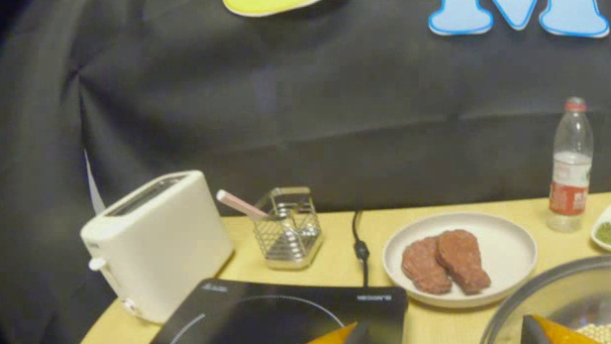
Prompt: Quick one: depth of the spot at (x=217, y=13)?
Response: 61.6 cm

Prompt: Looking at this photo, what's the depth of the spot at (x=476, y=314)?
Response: 28.3 cm

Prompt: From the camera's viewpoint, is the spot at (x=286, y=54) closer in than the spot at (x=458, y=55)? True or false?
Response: false

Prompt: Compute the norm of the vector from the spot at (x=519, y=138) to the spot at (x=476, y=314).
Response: 39.4 cm

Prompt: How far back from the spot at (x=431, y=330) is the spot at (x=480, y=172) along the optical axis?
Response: 24.5 cm

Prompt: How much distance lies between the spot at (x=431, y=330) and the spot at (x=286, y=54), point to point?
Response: 58.1 cm

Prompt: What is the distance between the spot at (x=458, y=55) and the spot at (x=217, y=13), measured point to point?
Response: 52.7 cm

